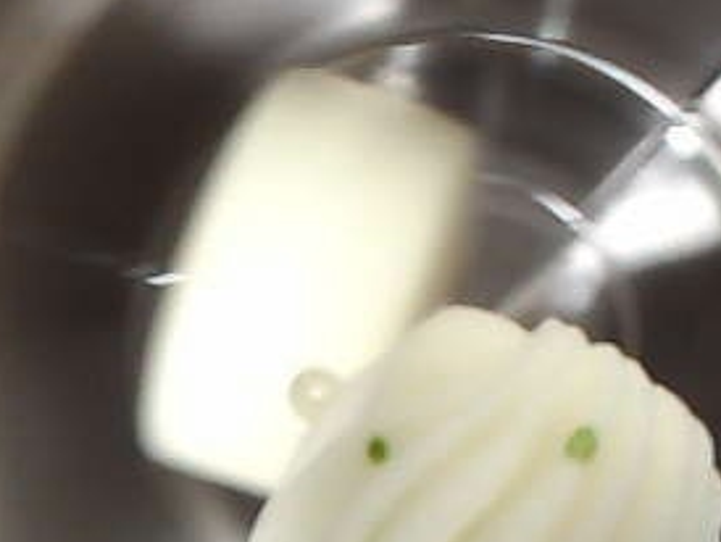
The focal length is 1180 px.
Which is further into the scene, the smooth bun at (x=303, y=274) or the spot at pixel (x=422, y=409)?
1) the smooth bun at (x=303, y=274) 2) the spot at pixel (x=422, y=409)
1

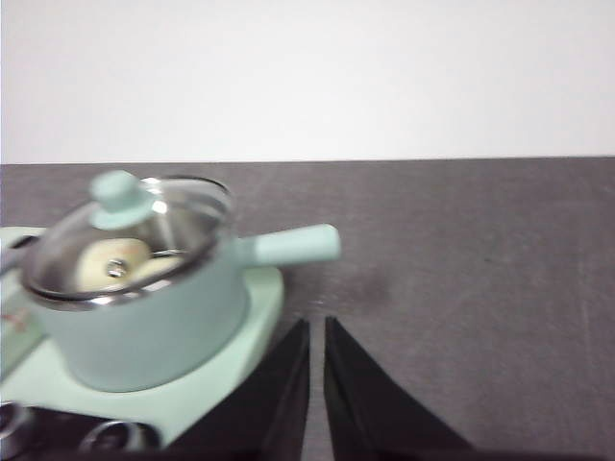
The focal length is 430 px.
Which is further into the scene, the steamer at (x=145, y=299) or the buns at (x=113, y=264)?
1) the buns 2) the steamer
1

